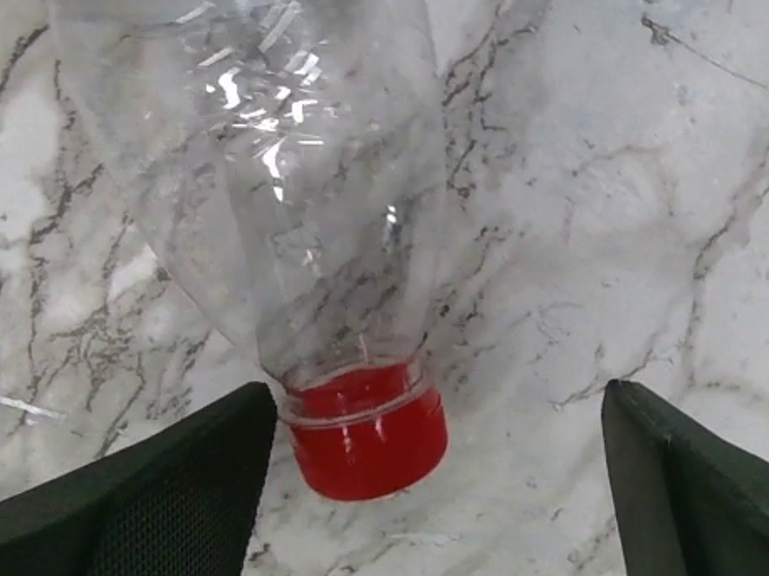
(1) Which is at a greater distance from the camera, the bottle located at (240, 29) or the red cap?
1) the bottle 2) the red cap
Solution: 2)
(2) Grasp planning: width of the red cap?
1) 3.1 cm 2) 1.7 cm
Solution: 1)
